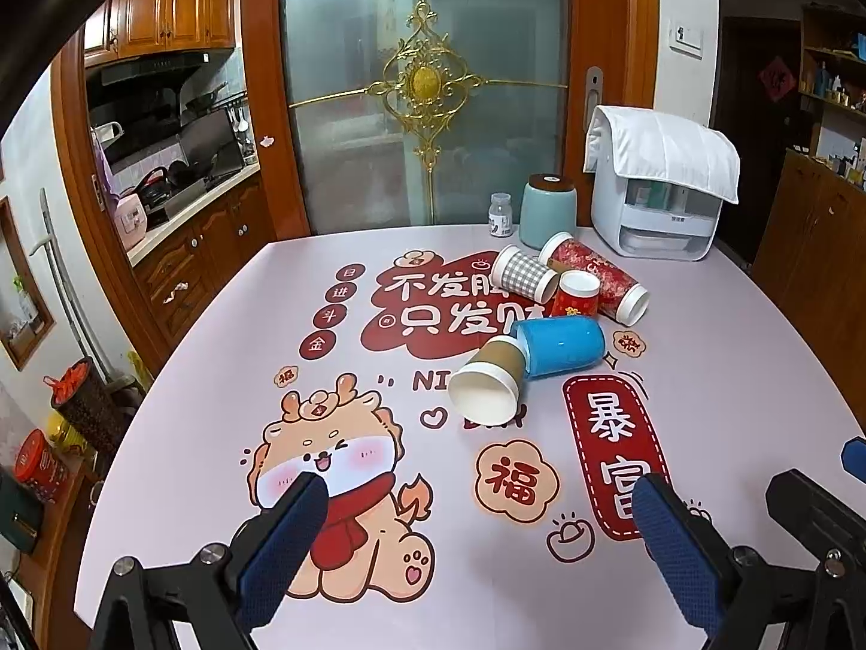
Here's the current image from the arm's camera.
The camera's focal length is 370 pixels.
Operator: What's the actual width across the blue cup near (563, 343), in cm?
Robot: approximately 6.4 centimeters
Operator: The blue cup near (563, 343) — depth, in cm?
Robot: approximately 41.7 centimeters
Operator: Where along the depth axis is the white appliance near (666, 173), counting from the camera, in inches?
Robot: approximately 20.6 inches
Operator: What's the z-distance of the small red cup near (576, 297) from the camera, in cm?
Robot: approximately 45.6 centimeters
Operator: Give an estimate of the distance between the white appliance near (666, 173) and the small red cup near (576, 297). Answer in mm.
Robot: approximately 339 millimeters
